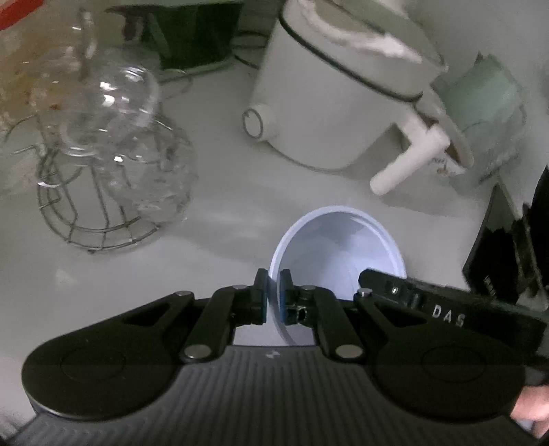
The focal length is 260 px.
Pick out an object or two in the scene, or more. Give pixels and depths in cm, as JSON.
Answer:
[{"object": "white electric pot", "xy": [329, 93], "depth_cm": 20.0}, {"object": "pale blue-white bowl", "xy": [338, 247], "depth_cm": 21.0}]

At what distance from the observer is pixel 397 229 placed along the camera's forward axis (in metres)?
0.306

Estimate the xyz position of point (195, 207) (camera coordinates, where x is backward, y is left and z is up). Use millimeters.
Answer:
(-229, 75, 13)

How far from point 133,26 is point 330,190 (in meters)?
0.273

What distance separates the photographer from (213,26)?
9.75 inches

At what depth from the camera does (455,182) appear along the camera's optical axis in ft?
1.369

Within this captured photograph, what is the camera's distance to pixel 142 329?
6.6 centimetres

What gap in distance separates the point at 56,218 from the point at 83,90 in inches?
5.68

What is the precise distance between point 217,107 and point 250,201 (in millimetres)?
131

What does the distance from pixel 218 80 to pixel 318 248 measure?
10.28 inches

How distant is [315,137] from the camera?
249 millimetres

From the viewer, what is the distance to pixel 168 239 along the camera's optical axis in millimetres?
209

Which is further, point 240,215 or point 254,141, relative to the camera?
point 254,141

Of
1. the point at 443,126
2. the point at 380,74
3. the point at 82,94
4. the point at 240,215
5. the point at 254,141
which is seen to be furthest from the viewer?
the point at 443,126

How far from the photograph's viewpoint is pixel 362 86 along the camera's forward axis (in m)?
0.183

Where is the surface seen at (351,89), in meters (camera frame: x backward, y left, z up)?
(-0.188, -0.060, 0.109)

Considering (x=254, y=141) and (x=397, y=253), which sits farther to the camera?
(x=254, y=141)

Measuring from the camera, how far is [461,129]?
0.413 metres
